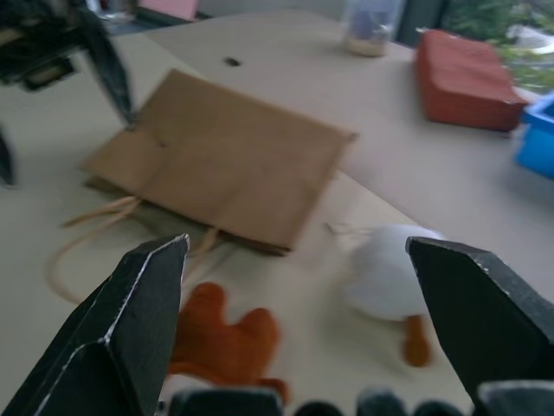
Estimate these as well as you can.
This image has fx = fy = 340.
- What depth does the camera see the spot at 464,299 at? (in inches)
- 3.0 in
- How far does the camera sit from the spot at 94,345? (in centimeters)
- 5.7 cm
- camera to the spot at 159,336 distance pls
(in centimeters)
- 7.6 cm
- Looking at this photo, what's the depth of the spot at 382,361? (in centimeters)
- 19.9 cm
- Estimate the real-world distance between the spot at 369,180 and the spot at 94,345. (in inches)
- 12.9 in
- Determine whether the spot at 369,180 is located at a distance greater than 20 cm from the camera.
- yes
